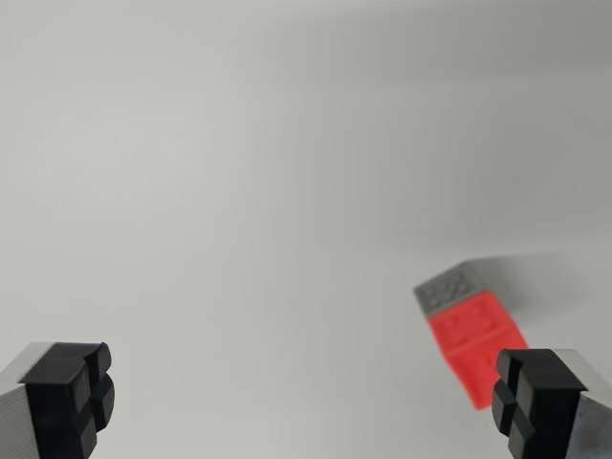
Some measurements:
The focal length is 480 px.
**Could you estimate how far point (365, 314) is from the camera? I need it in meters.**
0.451 meters

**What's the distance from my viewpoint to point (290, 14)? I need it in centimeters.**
37.3 centimeters

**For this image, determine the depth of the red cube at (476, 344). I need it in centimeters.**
33.8 centimeters

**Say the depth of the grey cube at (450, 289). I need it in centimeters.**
41.0 centimeters

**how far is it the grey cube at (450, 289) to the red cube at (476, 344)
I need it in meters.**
0.078 meters

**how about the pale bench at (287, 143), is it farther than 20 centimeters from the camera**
yes

